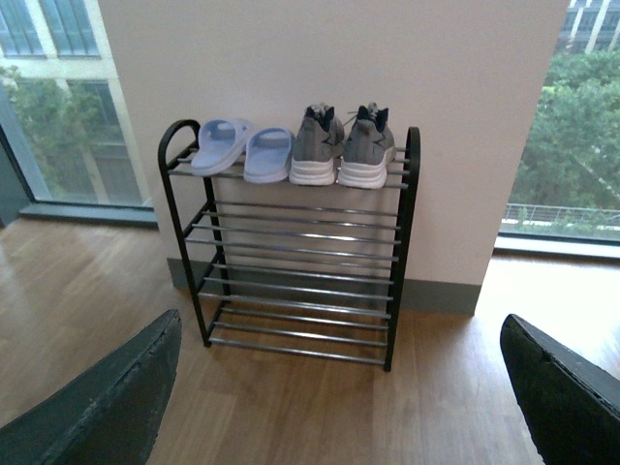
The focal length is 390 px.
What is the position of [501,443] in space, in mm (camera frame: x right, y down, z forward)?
(415, 448, 830)

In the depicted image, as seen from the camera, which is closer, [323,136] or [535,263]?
[323,136]

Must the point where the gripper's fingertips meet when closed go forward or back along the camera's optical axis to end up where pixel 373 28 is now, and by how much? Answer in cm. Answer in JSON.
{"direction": "forward", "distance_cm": 64.2}

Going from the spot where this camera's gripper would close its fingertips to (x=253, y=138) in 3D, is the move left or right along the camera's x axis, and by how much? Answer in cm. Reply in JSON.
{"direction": "left", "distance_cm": 12.0}

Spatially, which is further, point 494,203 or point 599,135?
point 599,135

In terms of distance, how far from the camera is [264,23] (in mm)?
769

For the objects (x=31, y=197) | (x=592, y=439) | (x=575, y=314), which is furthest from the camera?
(x=31, y=197)

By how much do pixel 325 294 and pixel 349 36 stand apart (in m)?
0.67

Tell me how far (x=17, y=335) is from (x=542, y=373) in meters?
1.44

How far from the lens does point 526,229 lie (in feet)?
4.42

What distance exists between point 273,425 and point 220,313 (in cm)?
37.9

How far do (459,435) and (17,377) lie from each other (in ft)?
3.72

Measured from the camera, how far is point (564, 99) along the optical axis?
1.12 metres

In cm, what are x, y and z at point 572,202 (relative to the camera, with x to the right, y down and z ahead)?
(88.8, -11.6, 129.6)

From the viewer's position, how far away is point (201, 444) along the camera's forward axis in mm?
854

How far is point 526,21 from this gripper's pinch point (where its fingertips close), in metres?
0.82

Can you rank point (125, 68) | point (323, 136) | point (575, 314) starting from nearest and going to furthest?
point (323, 136)
point (125, 68)
point (575, 314)

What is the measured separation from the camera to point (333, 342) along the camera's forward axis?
1.06m

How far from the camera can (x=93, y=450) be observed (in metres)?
0.07

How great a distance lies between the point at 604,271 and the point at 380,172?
3.268 feet

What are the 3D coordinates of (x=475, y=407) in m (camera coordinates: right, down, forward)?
(0.388, 0.401, 0.900)

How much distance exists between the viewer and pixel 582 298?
1.13 metres

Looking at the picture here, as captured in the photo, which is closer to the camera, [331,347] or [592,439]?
[592,439]

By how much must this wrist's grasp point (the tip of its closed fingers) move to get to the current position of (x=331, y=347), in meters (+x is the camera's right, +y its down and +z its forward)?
(0.051, 0.277, 0.948)

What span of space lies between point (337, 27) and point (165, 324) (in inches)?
31.31

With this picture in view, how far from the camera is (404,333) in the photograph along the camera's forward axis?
3.510 ft

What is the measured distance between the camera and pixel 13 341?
113.4cm
